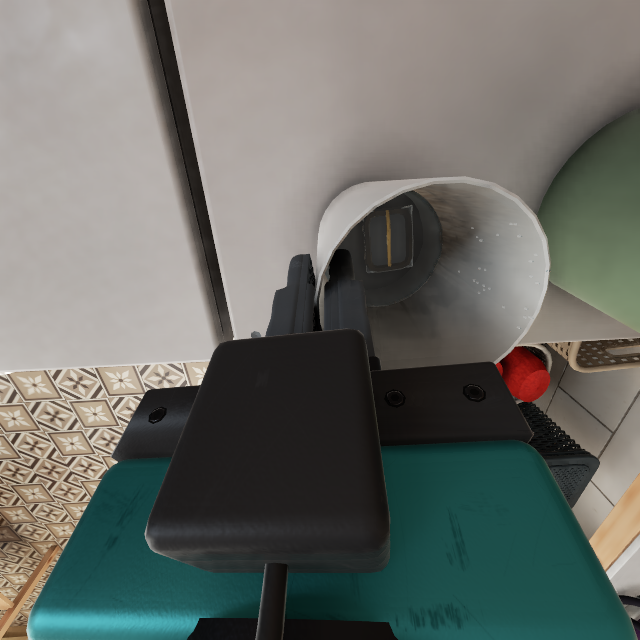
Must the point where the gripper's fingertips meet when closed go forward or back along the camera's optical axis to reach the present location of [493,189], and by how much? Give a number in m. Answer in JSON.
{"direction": "back", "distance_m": 0.053}

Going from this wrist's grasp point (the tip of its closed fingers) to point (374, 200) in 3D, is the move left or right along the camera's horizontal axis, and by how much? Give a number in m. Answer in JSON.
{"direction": "right", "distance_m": 0.018}

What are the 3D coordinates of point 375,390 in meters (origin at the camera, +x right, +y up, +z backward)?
(0.014, -0.017, -0.070)

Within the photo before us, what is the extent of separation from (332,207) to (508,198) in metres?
0.117

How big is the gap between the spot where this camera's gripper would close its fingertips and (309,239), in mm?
101

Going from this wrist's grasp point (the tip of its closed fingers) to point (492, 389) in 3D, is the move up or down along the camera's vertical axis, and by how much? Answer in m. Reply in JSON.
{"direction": "down", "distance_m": 0.041}

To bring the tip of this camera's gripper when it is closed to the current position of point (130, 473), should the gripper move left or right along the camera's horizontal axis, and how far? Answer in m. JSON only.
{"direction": "left", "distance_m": 0.044}

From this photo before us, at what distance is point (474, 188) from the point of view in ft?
0.371

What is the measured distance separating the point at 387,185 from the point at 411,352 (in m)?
0.095

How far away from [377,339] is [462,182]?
0.104 metres

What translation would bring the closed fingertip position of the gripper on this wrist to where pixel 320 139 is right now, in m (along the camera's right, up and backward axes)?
(-0.002, 0.109, -0.057)

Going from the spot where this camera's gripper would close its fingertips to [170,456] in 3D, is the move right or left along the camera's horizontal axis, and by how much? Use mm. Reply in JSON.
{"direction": "left", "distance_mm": 37}

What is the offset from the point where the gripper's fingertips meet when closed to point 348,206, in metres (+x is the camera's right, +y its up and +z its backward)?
(0.012, 0.031, 0.014)

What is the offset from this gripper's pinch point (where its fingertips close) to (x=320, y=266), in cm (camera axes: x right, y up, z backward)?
(-0.2, -0.2, 3.6)

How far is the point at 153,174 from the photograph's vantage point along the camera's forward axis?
21.9 cm

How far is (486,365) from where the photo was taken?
7.0 cm

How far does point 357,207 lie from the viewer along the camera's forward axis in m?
0.121

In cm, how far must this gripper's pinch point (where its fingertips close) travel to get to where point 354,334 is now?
10.5

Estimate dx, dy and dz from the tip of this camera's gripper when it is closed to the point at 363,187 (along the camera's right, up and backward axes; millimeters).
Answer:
(24, 54, -15)

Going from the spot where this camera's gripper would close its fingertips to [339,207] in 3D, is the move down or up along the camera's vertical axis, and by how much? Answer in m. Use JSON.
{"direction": "up", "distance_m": 0.040}
